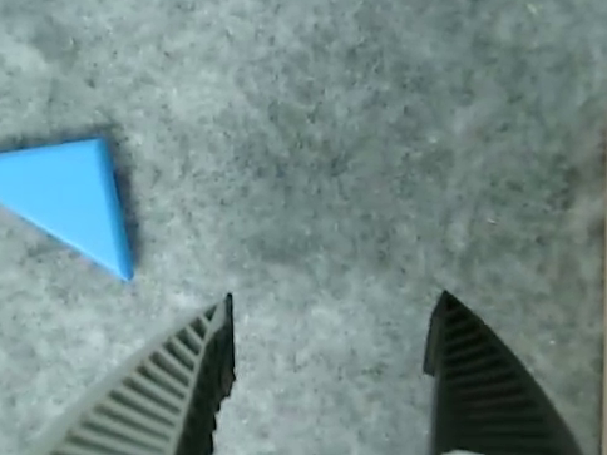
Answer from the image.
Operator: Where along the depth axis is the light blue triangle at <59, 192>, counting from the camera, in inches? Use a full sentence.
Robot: The distance between the lens and the light blue triangle at <59, 192> is 5.0 in.
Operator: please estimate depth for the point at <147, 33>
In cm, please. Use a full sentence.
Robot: The camera is separated from the point at <147, 33> by 12.4 cm.
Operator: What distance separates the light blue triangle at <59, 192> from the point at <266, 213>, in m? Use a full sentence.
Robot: Measured point to point, the light blue triangle at <59, 192> and the point at <266, 213> are 0.046 m apart.
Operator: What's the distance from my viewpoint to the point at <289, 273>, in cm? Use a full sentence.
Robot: The distance from the camera to the point at <289, 273> is 13.8 cm.
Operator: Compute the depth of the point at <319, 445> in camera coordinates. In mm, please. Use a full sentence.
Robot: The camera is separated from the point at <319, 445> by 149 mm.
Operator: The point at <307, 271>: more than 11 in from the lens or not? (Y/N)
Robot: N
